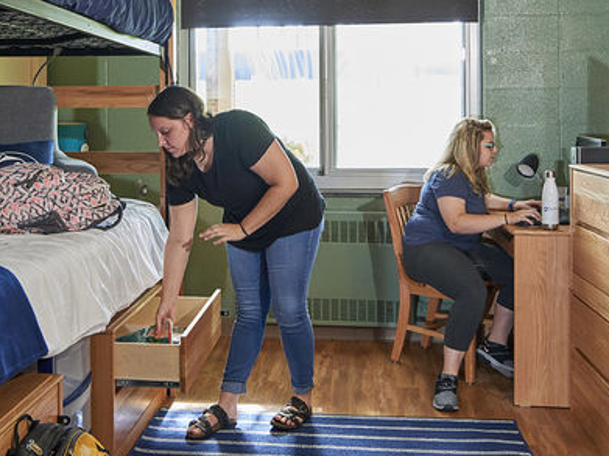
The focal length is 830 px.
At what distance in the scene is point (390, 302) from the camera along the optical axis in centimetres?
468

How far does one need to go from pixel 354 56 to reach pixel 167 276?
2.37m

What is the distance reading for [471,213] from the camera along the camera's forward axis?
142 inches

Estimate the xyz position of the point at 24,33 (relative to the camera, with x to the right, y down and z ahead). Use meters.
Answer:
(-1.19, -0.83, 3.45)

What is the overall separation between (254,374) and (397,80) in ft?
6.37

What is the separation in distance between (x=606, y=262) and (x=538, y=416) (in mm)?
753

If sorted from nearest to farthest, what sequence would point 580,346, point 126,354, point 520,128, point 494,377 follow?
point 126,354, point 580,346, point 494,377, point 520,128

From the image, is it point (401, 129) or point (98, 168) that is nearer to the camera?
point (98, 168)

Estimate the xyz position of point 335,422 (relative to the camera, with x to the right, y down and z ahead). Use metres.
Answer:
(0.12, 0.75, 3.19)

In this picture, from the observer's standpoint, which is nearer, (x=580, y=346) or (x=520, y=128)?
(x=580, y=346)

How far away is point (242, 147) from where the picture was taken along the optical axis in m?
2.77

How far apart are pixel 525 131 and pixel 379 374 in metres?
1.64

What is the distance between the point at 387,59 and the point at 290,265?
216 centimetres

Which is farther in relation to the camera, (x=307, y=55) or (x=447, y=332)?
(x=307, y=55)

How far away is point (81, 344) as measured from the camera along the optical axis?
9.20 feet

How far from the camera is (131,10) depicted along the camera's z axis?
3260mm

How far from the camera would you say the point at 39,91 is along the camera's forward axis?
11.7 feet

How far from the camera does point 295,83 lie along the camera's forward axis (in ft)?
15.6

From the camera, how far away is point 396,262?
446cm

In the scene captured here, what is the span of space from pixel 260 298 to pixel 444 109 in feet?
7.15

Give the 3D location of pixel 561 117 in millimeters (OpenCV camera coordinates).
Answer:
(1383, -597, 4573)

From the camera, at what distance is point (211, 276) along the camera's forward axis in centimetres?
476

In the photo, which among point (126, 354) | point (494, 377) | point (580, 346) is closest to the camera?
point (126, 354)
